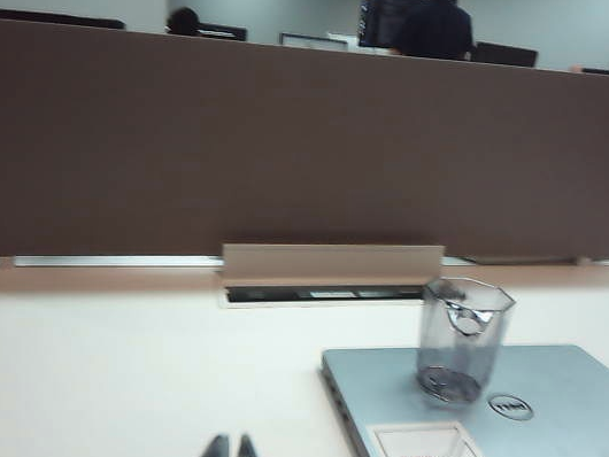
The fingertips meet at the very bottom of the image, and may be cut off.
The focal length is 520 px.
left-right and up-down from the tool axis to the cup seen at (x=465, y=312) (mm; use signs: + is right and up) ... 168, -198
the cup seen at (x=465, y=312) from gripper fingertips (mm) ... 408
